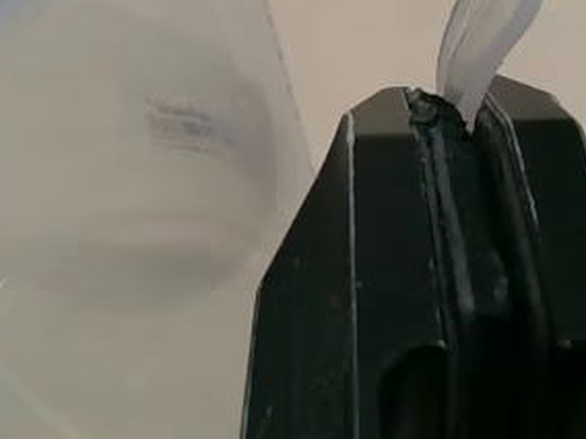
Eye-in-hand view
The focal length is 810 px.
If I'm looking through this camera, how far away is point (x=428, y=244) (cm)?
6.4 centimeters

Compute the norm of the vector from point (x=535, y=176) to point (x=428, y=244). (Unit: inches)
0.4 inches

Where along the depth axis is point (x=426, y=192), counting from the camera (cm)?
6.8 centimeters

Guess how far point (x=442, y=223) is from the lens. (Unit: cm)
6.7 centimeters

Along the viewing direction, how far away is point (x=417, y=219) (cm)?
6.5 centimeters

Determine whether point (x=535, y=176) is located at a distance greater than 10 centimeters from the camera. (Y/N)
N

